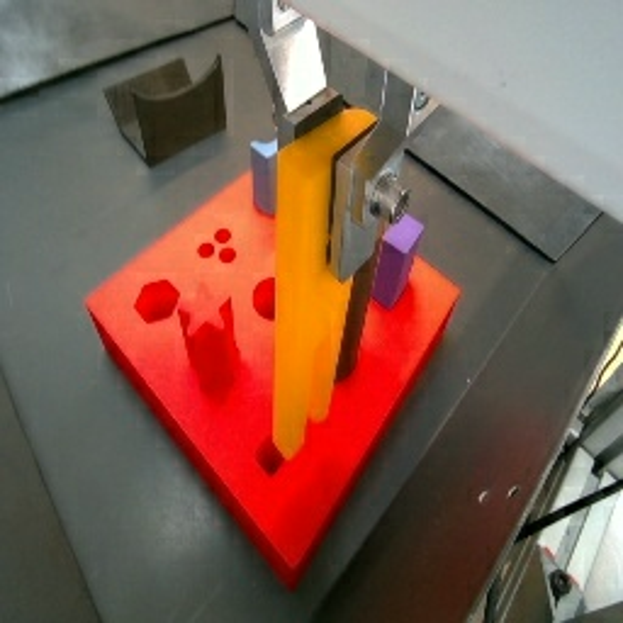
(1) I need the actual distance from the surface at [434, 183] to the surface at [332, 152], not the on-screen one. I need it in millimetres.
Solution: about 420mm
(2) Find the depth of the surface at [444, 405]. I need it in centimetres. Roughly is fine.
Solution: about 34cm
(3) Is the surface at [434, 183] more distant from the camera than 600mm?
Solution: no
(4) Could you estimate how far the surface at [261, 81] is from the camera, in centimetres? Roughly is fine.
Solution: about 61cm
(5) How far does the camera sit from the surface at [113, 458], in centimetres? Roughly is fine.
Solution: about 30cm
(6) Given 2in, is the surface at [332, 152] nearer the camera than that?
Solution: no
